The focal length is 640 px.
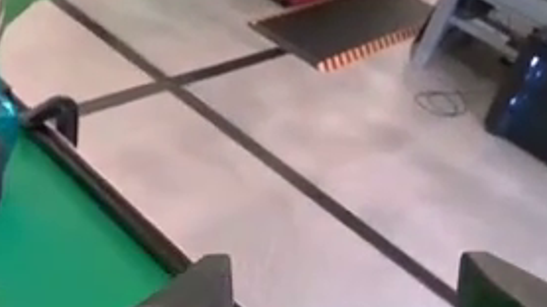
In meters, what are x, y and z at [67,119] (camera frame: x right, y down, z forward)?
(-0.255, -0.042, 0.799)

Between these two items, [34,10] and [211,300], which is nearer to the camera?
[211,300]

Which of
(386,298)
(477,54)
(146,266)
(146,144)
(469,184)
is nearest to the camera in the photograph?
(146,266)

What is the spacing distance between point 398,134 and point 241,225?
98.6cm

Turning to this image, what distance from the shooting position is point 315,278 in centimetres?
188.9

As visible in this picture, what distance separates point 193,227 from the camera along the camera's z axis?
6.359 ft

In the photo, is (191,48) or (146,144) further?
(191,48)

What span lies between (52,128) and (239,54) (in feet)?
7.125

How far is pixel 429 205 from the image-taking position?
234.3 centimetres

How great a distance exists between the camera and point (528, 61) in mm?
2788

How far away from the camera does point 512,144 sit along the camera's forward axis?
289.2 cm

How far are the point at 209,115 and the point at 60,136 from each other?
1.702m

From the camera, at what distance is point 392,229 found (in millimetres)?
2179

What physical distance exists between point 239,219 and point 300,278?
284 millimetres

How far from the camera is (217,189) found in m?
2.108

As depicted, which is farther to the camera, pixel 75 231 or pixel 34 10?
pixel 34 10

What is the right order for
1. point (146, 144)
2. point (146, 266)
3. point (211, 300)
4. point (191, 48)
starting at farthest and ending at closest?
point (191, 48) > point (146, 144) > point (146, 266) > point (211, 300)

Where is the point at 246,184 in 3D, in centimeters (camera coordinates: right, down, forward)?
(-9.0, 10.5, 217.8)

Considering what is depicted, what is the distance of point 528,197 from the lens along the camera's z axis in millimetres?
2556

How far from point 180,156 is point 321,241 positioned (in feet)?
1.873

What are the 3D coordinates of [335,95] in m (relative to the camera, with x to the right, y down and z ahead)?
(0.271, -0.252, 2.828)

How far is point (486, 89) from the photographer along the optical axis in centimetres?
327.1

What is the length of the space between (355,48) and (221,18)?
68.4 cm
